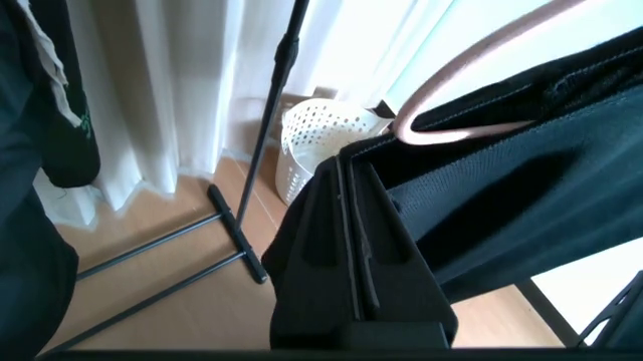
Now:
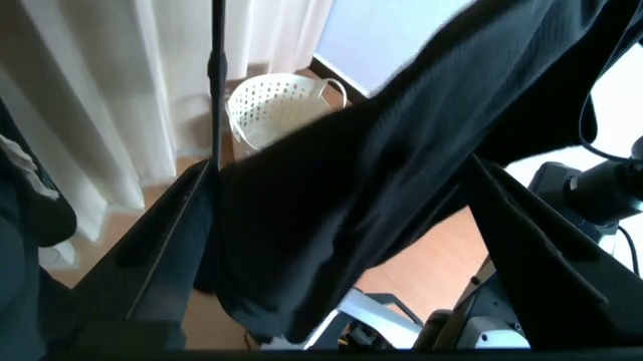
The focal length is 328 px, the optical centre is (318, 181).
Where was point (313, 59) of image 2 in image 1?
[382, 102]
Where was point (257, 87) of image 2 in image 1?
[319, 110]
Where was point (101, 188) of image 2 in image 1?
[141, 160]
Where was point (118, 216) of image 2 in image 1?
[145, 193]
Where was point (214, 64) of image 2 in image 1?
[285, 46]
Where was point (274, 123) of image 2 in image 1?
[325, 151]
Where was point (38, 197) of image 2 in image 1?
[59, 116]
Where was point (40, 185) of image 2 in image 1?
[65, 104]
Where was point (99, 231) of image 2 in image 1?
[124, 202]
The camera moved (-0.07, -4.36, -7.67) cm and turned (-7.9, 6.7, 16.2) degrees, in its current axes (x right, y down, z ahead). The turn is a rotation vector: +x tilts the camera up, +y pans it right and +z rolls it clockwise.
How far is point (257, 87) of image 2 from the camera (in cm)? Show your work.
Same point in image 1: (319, 110)
Lens distortion: small
Without the rotation = (319, 110) rotated by (7.9, -6.7, -16.2) degrees = (253, 69)
Disparity in y = 69 − 87 = -18 px
Pixels from centre = 69 − 181 = -112 px
Depth = (focal length × move down − pixels from centre × move ahead) ÷ disparity = (328 × (-4.36) − (-112) × (-7.67)) ÷ (-18) = (-1430.08 − 859.04) ÷ (-18) = -2289.12 ÷ (-18) = 127.2 cm
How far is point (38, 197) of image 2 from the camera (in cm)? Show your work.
Same point in image 1: (59, 116)
Lens distortion: small
Without the rotation = (59, 116) rotated by (7.9, -6.7, -16.2) degrees = (-33, 150)
Disparity in x = -33 − 38 = -71 px
Pixels from centre = -33 − 318 = -351 px
Depth = (focal length × move right − pixels from centre × move ahead) ÷ disparity = (328 × (-0.07) − (-351) × (-7.67)) ÷ (-71) = (-22.96 − 2692.17) ÷ (-71) = -2715.13 ÷ (-71) = 38.2 cm
